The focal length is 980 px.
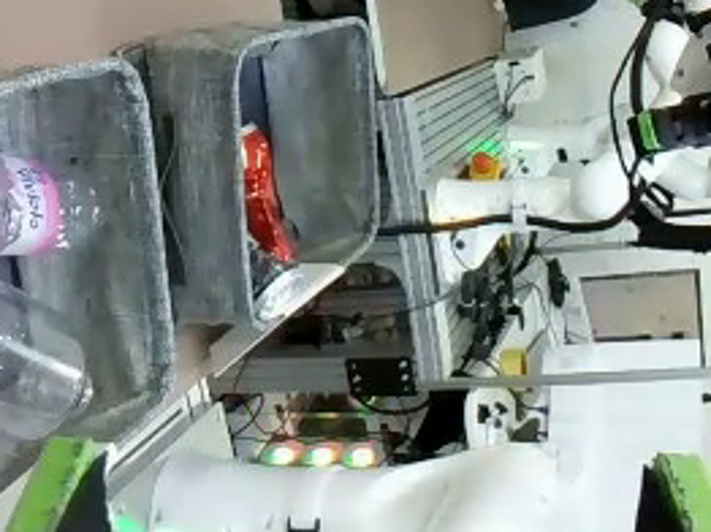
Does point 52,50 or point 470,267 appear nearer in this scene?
point 52,50

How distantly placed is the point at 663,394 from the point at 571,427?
0.19m

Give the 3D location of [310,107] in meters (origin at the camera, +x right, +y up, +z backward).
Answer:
(-0.043, 0.155, -0.953)

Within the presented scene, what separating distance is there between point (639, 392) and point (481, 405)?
1.079 ft

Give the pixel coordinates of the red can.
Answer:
(261, 194)

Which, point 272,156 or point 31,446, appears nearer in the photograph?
point 31,446

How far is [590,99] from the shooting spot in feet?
9.43

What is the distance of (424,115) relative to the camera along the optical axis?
192.9 centimetres

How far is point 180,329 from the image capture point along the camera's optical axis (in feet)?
2.52

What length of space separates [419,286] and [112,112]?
1.42 m

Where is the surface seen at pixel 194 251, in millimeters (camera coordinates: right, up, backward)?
(-120, 11, -726)

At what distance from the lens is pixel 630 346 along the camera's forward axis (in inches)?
95.49

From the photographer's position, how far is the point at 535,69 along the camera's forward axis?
268.5cm

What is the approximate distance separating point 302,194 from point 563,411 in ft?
3.59

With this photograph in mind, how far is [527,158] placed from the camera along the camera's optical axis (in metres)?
2.33

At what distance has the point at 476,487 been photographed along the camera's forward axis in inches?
33.99

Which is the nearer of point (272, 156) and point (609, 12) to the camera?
point (272, 156)

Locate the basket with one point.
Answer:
(316, 118)

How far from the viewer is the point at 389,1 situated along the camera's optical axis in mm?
1746
